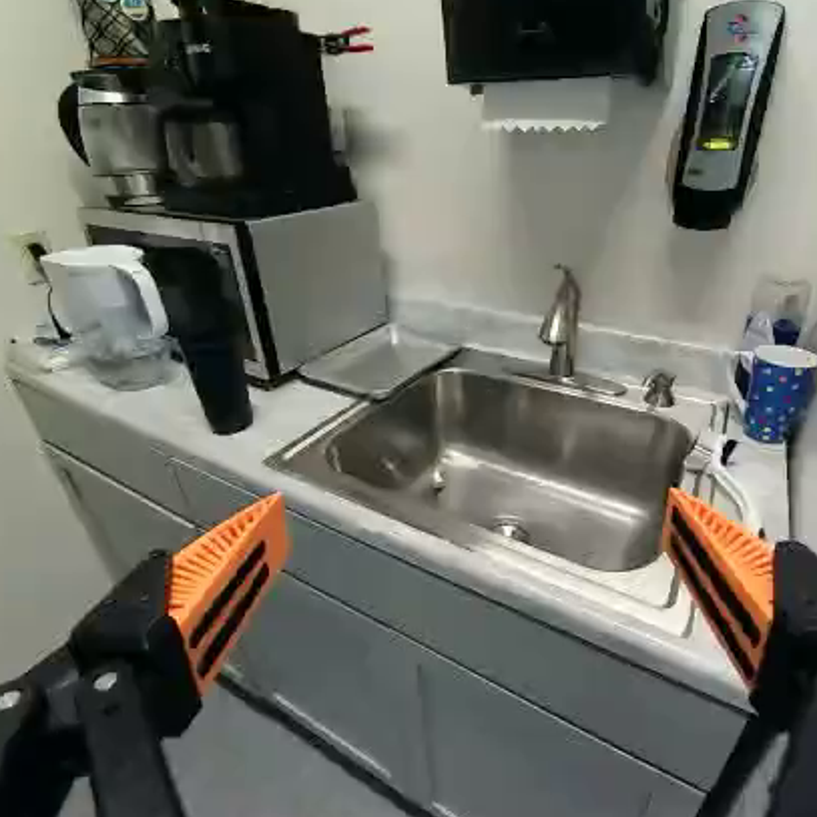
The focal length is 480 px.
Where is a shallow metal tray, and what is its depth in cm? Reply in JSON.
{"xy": [378, 362], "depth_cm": 102.4}
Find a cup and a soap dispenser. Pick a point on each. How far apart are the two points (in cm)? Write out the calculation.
Cup: at (775, 394), depth ≈ 72.4 cm
Soap dispenser: at (729, 113), depth ≈ 66.1 cm
Gap in the image plane ≈ 40.4 cm
Depth gap = 72.4 − 66.1 = 6.3 cm
Straight-line distance = √(gap in the image plane² + depth gap²) = √(40.4² + 6.3²) = 40.9 cm
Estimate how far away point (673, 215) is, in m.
0.783
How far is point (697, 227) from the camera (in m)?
0.760
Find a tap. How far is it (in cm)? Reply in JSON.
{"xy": [559, 320], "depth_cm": 87.9}
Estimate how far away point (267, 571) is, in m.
0.168
